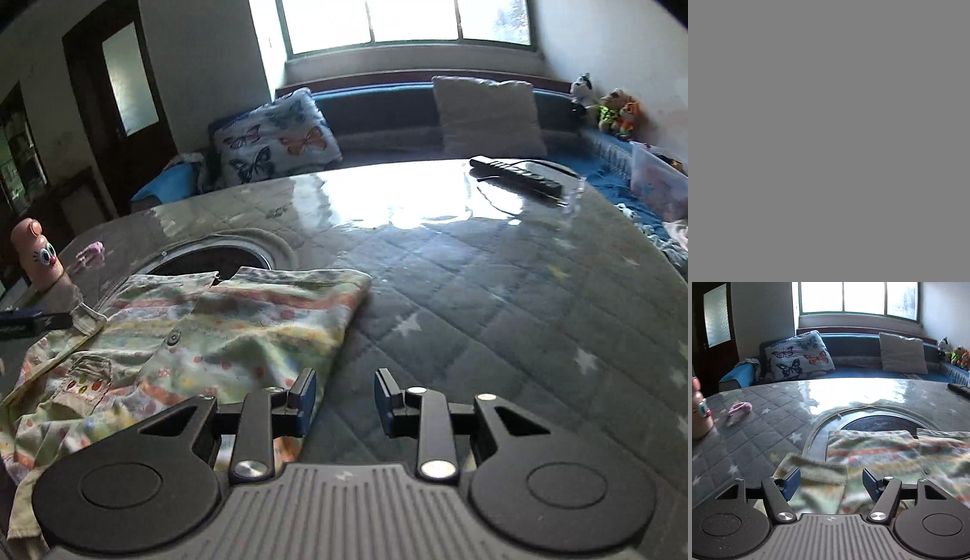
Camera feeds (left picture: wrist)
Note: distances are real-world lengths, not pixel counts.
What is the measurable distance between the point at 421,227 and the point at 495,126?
1.499 m

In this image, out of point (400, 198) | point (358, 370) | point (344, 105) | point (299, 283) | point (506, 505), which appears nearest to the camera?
point (506, 505)

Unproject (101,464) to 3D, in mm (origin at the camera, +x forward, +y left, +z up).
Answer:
(46, 52, -35)

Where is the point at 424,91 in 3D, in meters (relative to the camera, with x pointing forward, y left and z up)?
(1.444, -0.441, 1.133)

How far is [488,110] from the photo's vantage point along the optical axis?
1.358 metres

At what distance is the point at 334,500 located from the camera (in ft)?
0.159

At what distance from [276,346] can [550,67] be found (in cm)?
280.9

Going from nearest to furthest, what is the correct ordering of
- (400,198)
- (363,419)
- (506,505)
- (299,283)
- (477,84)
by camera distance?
(506,505), (363,419), (299,283), (400,198), (477,84)

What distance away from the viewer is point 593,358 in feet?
0.605

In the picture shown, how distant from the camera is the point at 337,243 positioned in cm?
35.4

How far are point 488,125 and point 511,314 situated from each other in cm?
161.0

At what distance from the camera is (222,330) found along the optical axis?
274 millimetres

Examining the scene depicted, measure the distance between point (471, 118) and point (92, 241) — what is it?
1719mm

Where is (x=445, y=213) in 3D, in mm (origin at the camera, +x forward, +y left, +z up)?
(371, -124, 105)

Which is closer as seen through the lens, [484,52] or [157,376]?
[157,376]

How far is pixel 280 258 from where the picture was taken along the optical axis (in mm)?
352

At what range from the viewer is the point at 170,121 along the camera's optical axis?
68.22 inches

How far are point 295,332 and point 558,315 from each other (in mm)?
216

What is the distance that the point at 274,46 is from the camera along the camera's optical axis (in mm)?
1696

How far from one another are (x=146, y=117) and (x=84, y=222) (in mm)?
1170

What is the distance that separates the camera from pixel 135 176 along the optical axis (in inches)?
85.87

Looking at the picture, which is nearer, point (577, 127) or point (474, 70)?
point (577, 127)

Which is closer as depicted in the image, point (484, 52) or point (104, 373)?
point (104, 373)
